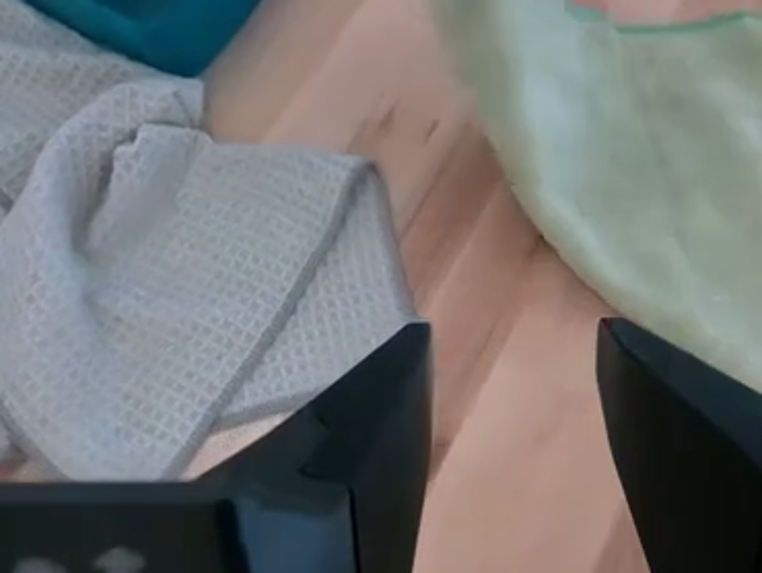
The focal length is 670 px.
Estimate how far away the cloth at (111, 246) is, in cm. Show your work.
Real span: about 19.3 cm
Edge pixels: (33, 456), (175, 78)
Apparent span = sqrt((175 - 33)^2 + (456 - 78)^2) = 404 px
Distance from the camera = focal length * real span / apparent span = 670 * 19.3 / 404 = 32.0 cm
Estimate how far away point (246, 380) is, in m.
0.33
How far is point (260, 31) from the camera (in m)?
0.41
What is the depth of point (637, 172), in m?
0.39
